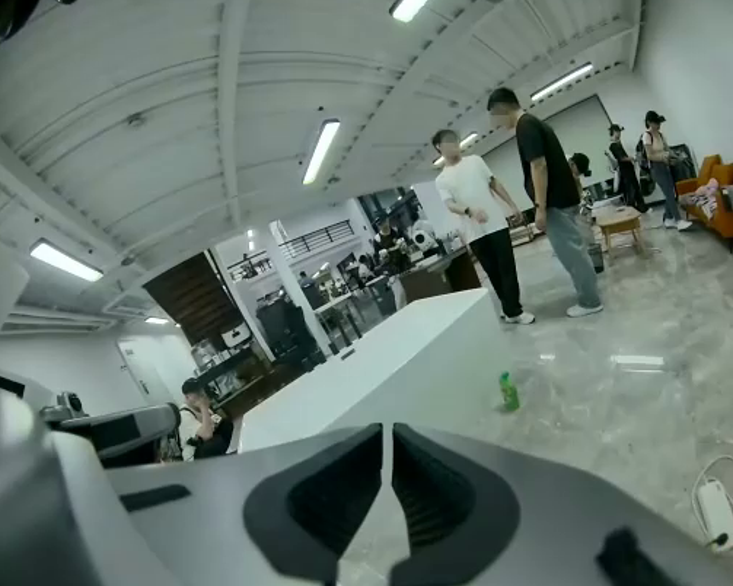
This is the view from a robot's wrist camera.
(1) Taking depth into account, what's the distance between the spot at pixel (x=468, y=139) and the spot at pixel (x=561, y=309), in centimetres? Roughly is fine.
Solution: 396
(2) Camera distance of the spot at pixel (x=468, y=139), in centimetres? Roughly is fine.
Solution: 372
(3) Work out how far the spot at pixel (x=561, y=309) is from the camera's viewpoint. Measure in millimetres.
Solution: 1462
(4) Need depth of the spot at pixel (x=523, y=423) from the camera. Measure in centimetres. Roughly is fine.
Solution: 79
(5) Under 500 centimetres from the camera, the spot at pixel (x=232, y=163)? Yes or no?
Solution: Yes.
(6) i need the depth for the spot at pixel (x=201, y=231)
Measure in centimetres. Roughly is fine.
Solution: 326
